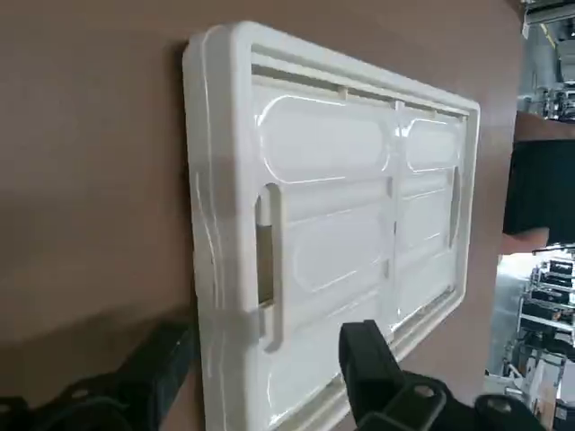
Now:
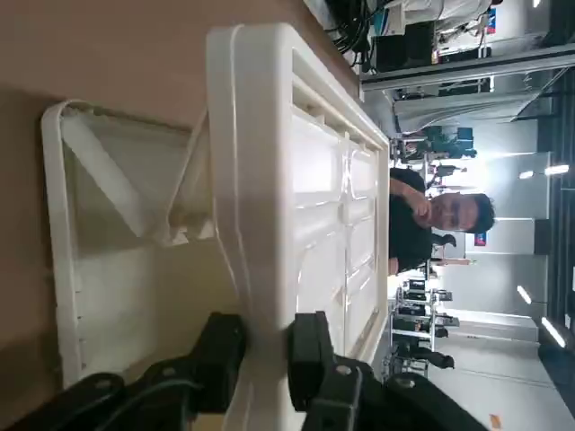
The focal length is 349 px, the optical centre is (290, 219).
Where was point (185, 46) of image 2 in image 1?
out of view
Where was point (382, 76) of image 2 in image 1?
[560, 0]
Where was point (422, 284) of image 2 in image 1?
[569, 268]
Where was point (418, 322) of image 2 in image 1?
[557, 311]
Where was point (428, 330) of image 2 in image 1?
[570, 322]
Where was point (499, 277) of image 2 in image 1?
out of view
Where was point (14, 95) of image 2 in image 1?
[159, 32]
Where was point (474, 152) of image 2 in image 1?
out of view
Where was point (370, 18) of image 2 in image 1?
out of view
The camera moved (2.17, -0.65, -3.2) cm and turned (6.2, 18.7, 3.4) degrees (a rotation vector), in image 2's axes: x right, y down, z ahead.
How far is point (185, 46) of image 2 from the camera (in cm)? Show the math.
Same point in image 1: out of view, so can't triangulate
Depth ≈ 32.6 cm
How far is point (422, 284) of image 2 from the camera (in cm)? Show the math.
Same point in image 1: (569, 268)
Lens distortion: small
Corrected for the turn = (569, 268) rotated by (-6.2, -18.7, -3.4) degrees = (422, 284)
Disparity in x = 422 - 422 = 0 px, too small to triangulate
Depth ≈ 665.4 cm
